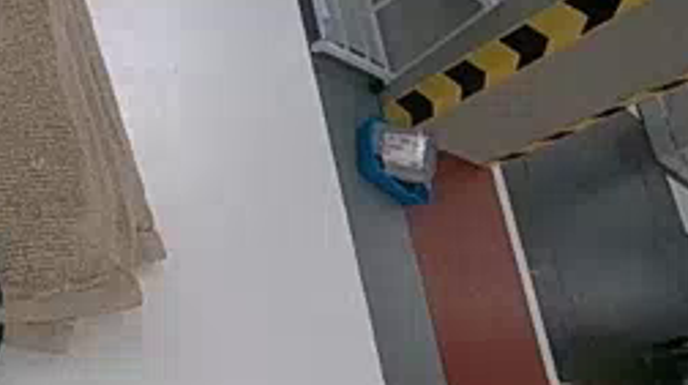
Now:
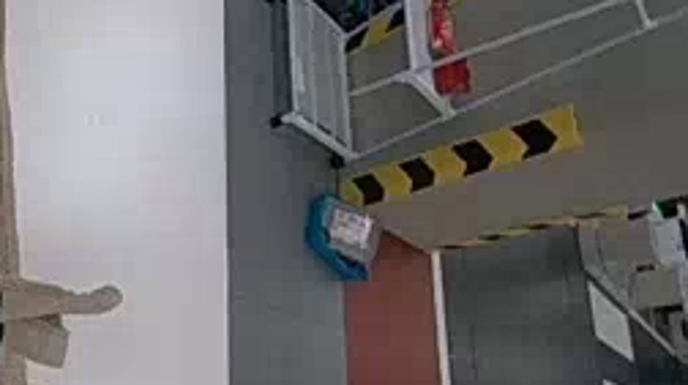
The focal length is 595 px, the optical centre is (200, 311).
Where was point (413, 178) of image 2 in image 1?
[462, 84]
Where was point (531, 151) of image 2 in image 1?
[591, 22]
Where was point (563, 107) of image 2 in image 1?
out of view
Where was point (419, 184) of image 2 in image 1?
[469, 90]
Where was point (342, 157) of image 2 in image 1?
[381, 79]
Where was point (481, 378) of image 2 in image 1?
[569, 291]
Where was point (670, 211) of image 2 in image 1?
out of view
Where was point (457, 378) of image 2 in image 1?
[543, 294]
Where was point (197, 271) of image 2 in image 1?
[288, 106]
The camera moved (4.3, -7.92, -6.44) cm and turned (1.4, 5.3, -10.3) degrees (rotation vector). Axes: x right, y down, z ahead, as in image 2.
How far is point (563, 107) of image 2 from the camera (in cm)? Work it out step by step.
Same point in image 1: out of view, so can't triangulate
Depth by eye ~ 175.9 cm
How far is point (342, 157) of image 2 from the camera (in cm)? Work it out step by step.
Same point in image 1: (381, 79)
Lens distortion: small
Corrected for the turn = (381, 79) rotated by (-1.4, -5.3, 10.3) degrees = (357, 131)
Shift in y = 131 - 157 = -26 px
Pixels from centre = 131 - 311 = -180 px
Depth = (focal length * move down - pixels from centre * move ahead) / shift = (595 * (-7.92) - (-180) * (-6.44)) / (-26) = (-4712.4 - 1159.2) / (-26) = -5871.6 / (-26) = 225.8 cm
